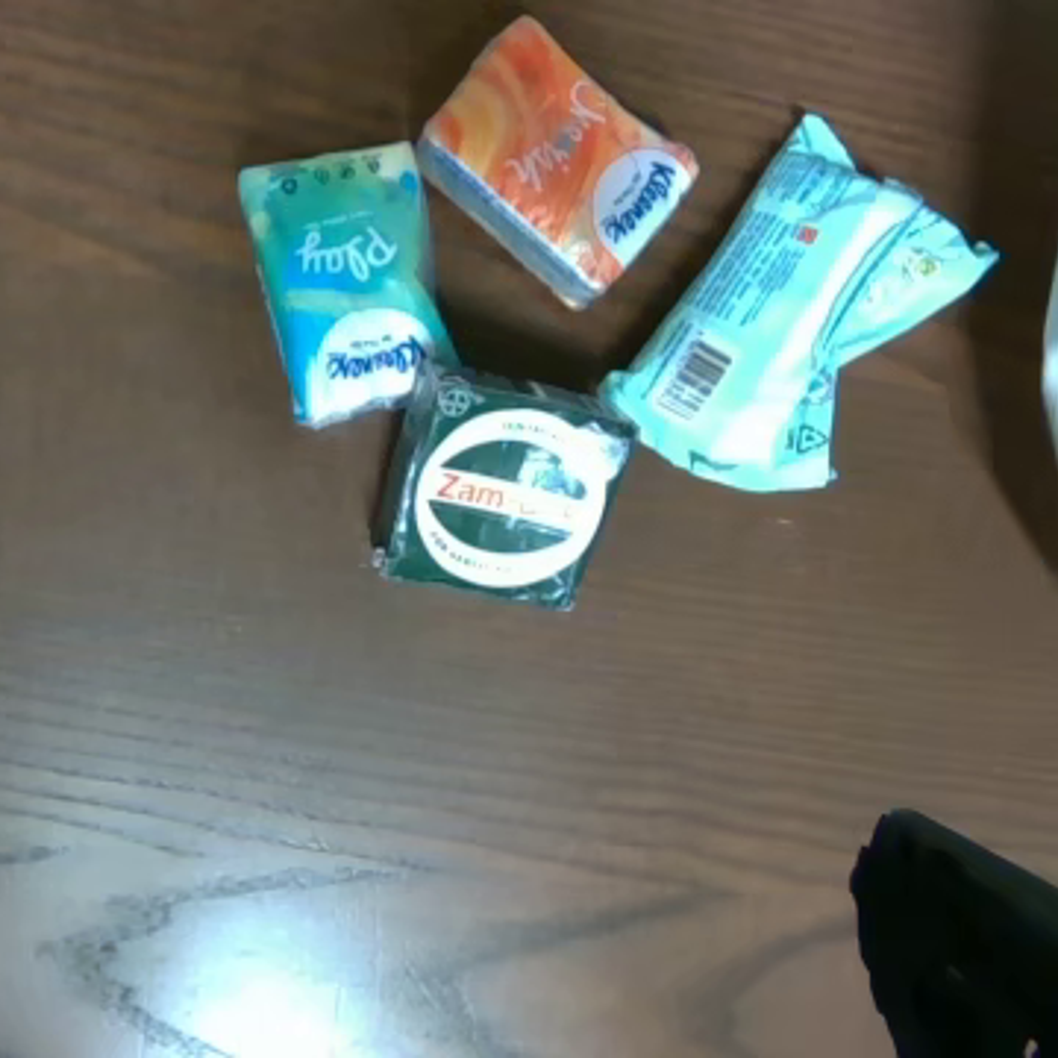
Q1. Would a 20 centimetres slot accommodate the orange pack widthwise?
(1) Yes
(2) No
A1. 1

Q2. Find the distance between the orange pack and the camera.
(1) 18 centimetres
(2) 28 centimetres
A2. 2

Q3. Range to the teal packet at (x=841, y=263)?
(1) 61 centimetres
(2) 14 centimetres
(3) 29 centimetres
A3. 3

